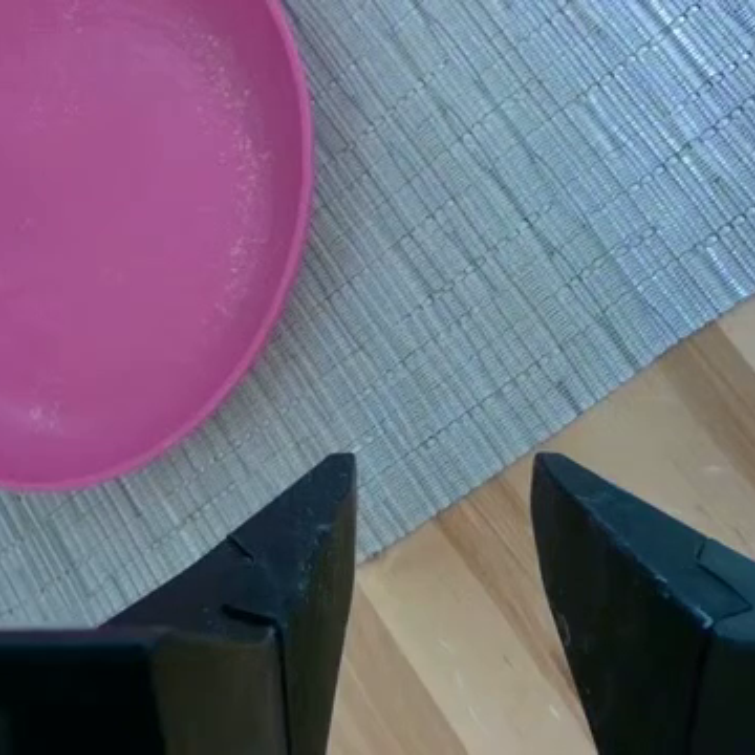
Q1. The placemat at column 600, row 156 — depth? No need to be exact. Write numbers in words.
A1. Nineteen centimetres.

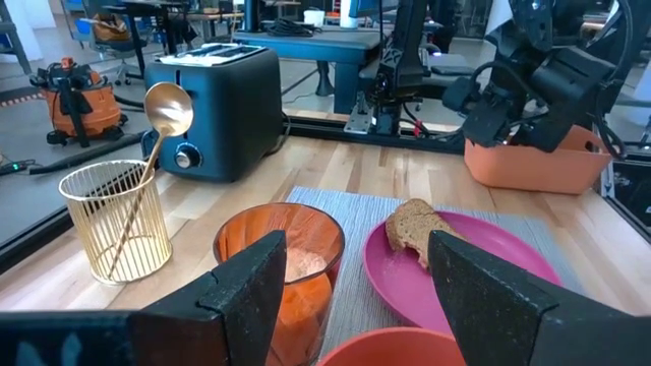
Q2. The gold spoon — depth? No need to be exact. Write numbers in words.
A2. Thirty-one centimetres.

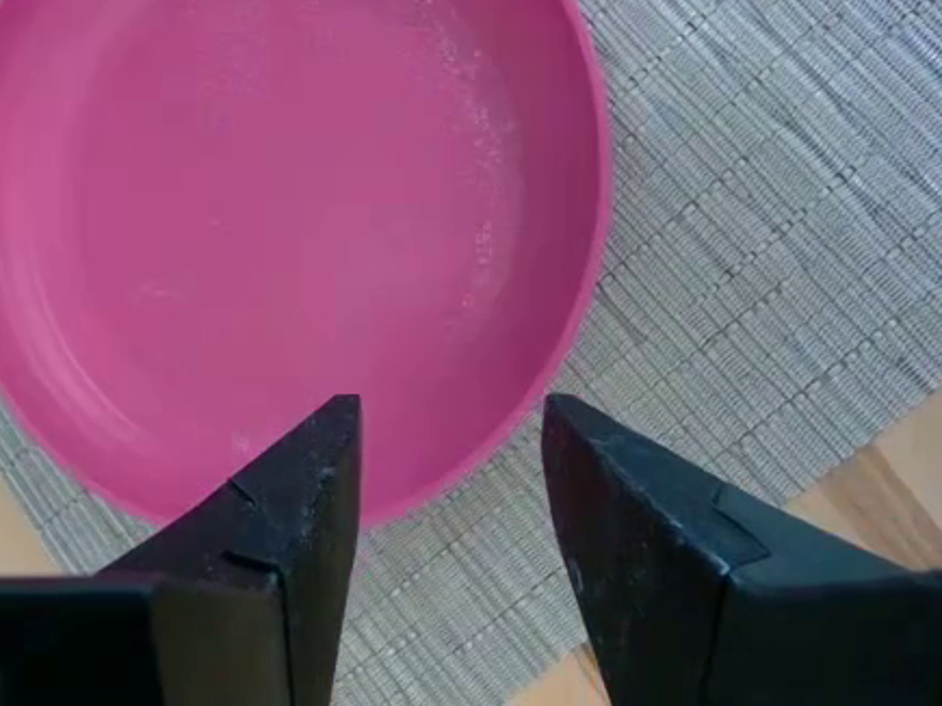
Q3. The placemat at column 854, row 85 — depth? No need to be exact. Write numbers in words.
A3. Seventeen centimetres.

